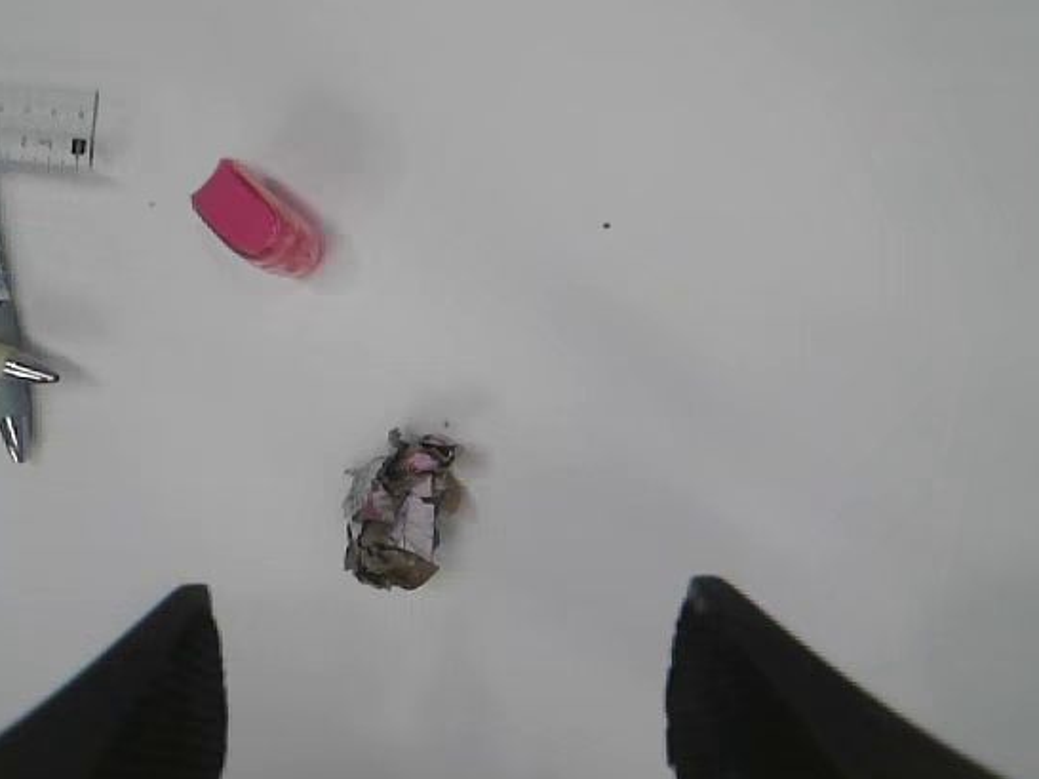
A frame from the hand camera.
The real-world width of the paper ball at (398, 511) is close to 1.5 inches.
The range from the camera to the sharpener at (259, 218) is 10.8 inches.
